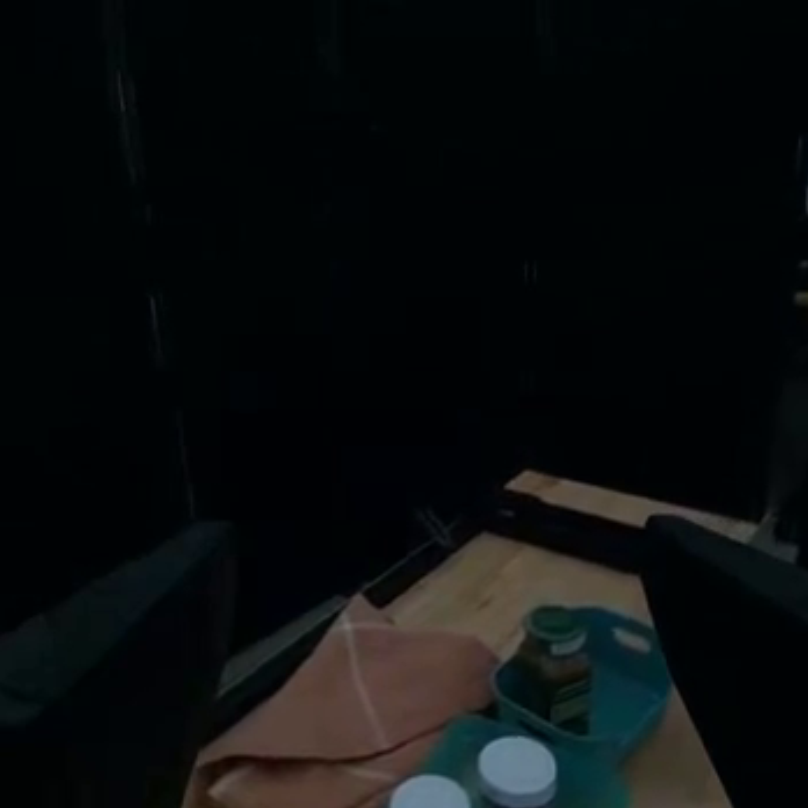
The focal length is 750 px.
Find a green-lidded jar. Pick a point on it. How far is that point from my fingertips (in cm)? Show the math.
Where the fingertips would meet: pixel (443, 556), depth ≈ 11.0 cm
Green-lidded jar: pixel (551, 651), depth ≈ 55.5 cm
Forward = object depth − fingertip depth = 55.5 − 11.0 = 44.5 cm
Right of the fingertips ≈ 12.1 cm
Down from the fingertips ≈ 14.8 cm
Straight-line distance = √(forward² + right² + down²) = √(44.5² + 12.1² + 14.8²) = 48.4 cm
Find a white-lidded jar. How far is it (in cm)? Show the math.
Pixel: (516, 762)
Opposite edges: (481, 785), (556, 785)
Apparent size = 556 − 481 = 75 px
Actual size ≈ 4.2 cm
Depth = focal length × actual size ÷ apparent size = 750 × 4.2 ÷ 75 = 42.0 cm
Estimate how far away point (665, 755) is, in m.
0.580
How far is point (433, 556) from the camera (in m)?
0.870
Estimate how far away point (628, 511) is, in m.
0.928
